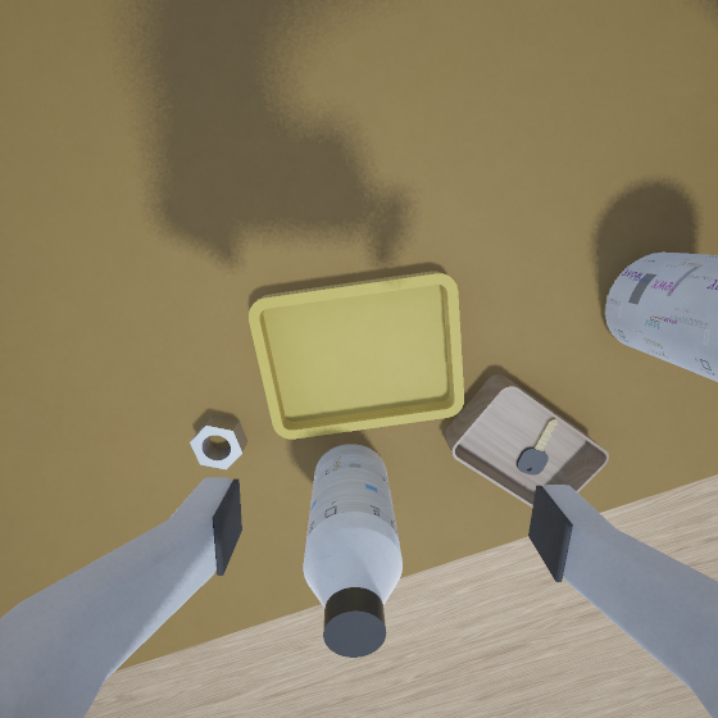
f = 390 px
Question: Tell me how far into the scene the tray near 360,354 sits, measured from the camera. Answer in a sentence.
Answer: The camera sees the tray near 360,354 at a depth of 0.276 metres.

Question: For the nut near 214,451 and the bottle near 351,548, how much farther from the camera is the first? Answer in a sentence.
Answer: Measured from the camera, the nut near 214,451 sits behind the bottle near 351,548 by 0.082 metres.

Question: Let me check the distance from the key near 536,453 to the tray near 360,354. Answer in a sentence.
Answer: A string stretched from the key near 536,453 to the tray near 360,354 would measure 0.157 metres.

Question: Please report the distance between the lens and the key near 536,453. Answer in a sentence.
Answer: The camera sees the key near 536,453 at a depth of 0.302 metres.

